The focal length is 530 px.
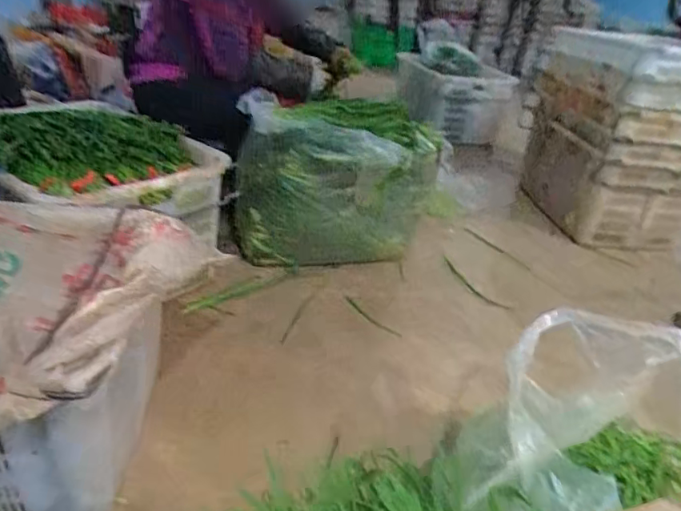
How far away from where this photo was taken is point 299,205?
4.756 feet

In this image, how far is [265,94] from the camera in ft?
4.65

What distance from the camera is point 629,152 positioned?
66.12 inches

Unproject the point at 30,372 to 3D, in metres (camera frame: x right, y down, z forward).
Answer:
(-0.357, 0.135, 0.600)

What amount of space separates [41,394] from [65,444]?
0.15 metres

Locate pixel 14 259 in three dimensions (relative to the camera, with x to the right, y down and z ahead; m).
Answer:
(-0.509, 0.007, 0.814)

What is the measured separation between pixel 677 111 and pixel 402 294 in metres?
1.10

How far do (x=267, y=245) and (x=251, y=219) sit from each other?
0.12 metres

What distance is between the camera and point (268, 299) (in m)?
1.41

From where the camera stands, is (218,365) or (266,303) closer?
(218,365)

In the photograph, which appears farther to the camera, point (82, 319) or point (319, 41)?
point (319, 41)

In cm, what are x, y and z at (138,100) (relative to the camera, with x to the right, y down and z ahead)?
(-75.2, -57.4, 194.5)

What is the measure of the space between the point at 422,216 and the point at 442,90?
1155 millimetres

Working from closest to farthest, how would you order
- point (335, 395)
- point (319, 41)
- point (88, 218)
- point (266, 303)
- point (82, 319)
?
point (82, 319), point (88, 218), point (335, 395), point (266, 303), point (319, 41)

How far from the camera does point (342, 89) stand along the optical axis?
227.9 cm

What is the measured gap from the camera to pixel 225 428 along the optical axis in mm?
1068

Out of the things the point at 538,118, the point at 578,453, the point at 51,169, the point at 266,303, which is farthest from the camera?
the point at 538,118

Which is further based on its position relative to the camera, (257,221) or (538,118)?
(538,118)

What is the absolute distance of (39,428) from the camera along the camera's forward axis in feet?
2.19

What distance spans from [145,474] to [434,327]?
2.649 feet

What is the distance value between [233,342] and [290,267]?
0.40 m

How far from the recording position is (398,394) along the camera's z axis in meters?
1.20

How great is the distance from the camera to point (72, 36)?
209.0cm
